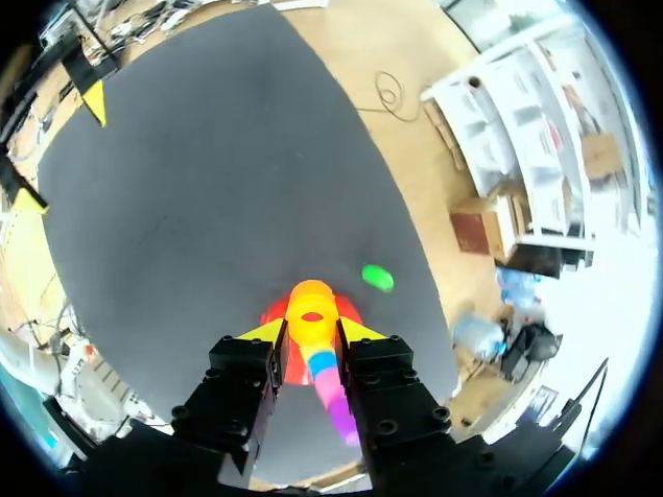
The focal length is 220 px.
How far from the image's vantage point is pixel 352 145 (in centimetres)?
32.7

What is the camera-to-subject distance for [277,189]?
0.988ft

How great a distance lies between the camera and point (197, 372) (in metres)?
0.290

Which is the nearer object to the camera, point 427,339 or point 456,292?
point 427,339

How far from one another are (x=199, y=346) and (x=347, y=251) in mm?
290

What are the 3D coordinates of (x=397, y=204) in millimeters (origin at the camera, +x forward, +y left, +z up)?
(363, -113, 75)

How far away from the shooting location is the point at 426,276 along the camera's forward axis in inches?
15.83

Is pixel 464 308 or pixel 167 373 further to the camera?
pixel 464 308

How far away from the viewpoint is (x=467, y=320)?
1.459 meters

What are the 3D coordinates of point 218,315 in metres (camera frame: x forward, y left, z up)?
(0.295, 0.170, -0.105)

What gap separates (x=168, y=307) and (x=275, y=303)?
0.577ft

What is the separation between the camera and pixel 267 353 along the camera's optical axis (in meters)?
0.078

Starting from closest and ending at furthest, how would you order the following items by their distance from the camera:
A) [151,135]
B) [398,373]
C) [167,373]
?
[398,373]
[151,135]
[167,373]

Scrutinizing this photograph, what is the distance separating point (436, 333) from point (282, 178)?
0.451 m

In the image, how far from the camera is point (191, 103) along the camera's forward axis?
0.238 m

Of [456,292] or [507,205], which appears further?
[456,292]

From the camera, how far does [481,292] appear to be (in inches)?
62.06

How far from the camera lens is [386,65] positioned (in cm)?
111.6

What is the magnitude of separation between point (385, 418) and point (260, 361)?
4.9 cm

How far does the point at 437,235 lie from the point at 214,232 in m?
1.361

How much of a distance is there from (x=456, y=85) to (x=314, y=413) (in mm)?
1732

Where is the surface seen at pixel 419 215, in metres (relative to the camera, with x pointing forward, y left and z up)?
(1.272, -0.539, 0.197)

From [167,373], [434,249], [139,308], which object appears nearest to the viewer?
[139,308]
